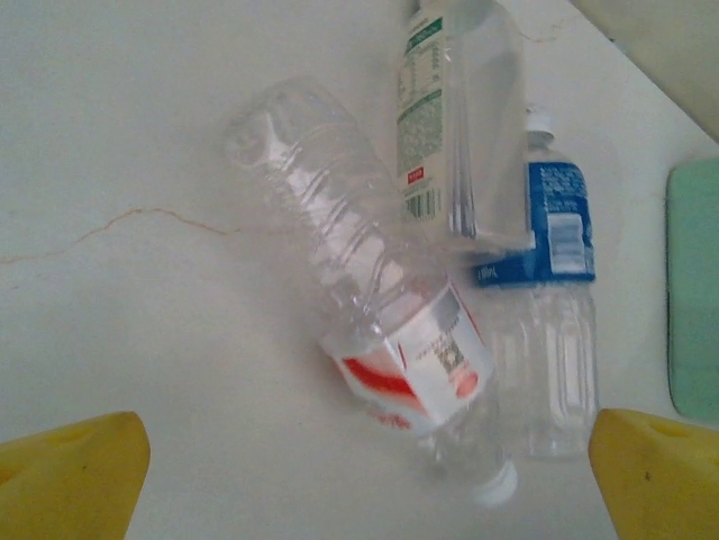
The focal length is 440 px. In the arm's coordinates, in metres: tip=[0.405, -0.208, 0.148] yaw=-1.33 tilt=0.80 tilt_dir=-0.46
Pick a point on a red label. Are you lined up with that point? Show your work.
Red label: pixel (393, 338)
Where the gripper would land if it went straight down: (212, 379)
Error right in the picture: about 0.058 m
Error up in the picture: about 0.018 m
Picture right, in the arm's axes = (cos(yaw), sin(yaw)) = (cos(-1.33), sin(-1.33)) = (0.238, -0.971)
Picture up, in the arm's axes = (-sin(yaw), cos(yaw)) = (0.971, 0.238)
Move = error right * picture right + error up * picture up = 0.058 * (0.238, -0.971) + 0.018 * (0.971, 0.238) = (0.031, -0.052) m
Target = tip + move = (0.405, -0.208) + (0.031, -0.052) = (0.436, -0.260) m
Length of the move = sqrt(0.031^2 + (-0.052)^2) = 0.061 m
Lined up (within 0.02 m)? 0.061 >= 0.02, so no
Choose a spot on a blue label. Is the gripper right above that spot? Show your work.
Blue label: pixel (552, 270)
Where the gripper would land if it went straight down: (212, 379)
Error right in the picture: about 0.163 m
Error up in the picture: about 0.053 m
Picture right, in the arm's axes = (cos(yaw), sin(yaw)) = (cos(-1.33), sin(-1.33)) = (0.238, -0.971)
Picture up, in the arm's axes = (-sin(yaw), cos(yaw)) = (0.971, 0.238)
Move = error right * picture right + error up * picture up = 0.163 * (0.238, -0.971) + 0.053 * (0.971, 0.238) = (0.090, -0.146) m
Target = tip + move = (0.405, -0.208) + (0.090, -0.146) = (0.495, -0.354) m
Length of the move = sqrt(0.090^2 + (-0.146)^2) = 0.172 m
Lined up (within 0.02 m)? 0.172 >= 0.02, so no
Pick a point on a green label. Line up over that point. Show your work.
Green label: pixel (433, 114)
Where the gripper would land if it went straight down: (212, 379)
Error right in the picture: about 0.095 m
Error up in the picture: about 0.131 m
Picture right, in the arm's axes = (cos(yaw), sin(yaw)) = (cos(-1.33), sin(-1.33)) = (0.238, -0.971)
Picture up, in the arm's axes = (-sin(yaw), cos(yaw)) = (0.971, 0.238)
Move = error right * picture right + error up * picture up = 0.095 * (0.238, -0.971) + 0.131 * (0.971, 0.238) = (0.150, -0.061) m
Target = tip + move = (0.405, -0.208) + (0.150, -0.061) = (0.555, -0.269) m
Length of the move = sqrt(0.150^2 + (-0.061)^2) = 0.162 m
Lined up before the move (within 0.02 m)? 0.162 >= 0.02, so no
